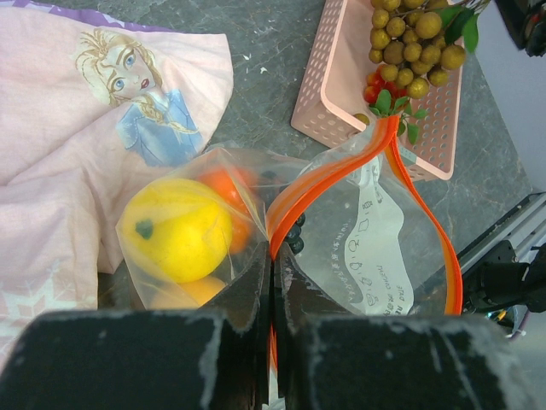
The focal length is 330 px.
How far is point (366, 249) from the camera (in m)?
0.214
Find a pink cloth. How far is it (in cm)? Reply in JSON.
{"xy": [107, 108], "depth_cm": 30.7}
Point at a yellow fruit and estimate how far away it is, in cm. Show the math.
Pixel: (175, 228)
Edges: (128, 205), (226, 254)
Span in the image = √((226 − 128)² + (254 − 205)²) = 110 px
True span ≈ 8.4 cm
Distance from the camera = focal length × true span ÷ span in the image = 330 × 8.4 ÷ 110 = 25.2 cm
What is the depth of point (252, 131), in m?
0.391
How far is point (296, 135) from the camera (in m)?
0.419
